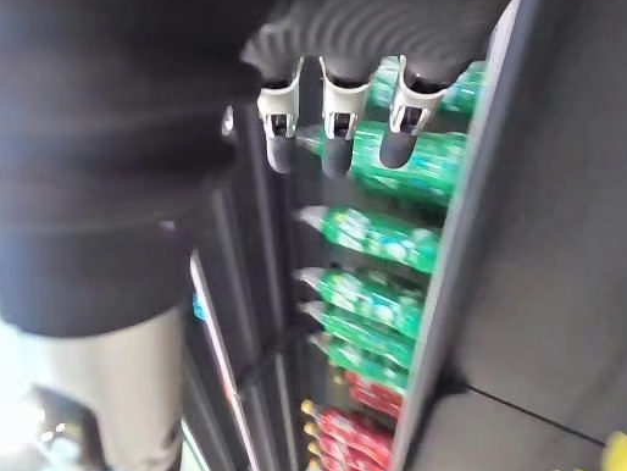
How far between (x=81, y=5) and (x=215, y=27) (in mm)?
20

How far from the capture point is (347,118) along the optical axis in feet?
0.625

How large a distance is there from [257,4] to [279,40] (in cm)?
2.1

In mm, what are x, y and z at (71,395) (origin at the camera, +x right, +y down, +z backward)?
(-55, 36, -79)

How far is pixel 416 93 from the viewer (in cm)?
16.2

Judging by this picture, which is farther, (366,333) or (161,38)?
(366,333)

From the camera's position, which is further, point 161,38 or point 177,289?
point 177,289

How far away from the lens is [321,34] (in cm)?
8.7

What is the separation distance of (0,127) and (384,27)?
0.312 ft

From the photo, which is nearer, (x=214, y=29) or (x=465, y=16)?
(x=214, y=29)

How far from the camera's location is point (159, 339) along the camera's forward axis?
0.083m

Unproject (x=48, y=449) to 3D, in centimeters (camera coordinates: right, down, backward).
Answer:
(-6.5, 5.3, -8.4)

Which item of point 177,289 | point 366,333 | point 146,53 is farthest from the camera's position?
point 366,333

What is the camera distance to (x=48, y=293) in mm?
65

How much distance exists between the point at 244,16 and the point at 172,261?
1.91 inches

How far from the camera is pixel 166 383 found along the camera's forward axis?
0.299 feet

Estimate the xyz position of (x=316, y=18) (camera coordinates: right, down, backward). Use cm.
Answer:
(0.0, -5.1, -8.8)

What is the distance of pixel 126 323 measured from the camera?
74 millimetres

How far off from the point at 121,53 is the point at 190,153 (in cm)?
2.0

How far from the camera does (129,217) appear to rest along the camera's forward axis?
0.201 feet

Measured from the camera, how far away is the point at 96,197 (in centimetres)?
5.6

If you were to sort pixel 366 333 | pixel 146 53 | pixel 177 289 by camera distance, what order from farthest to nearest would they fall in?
pixel 366 333, pixel 177 289, pixel 146 53
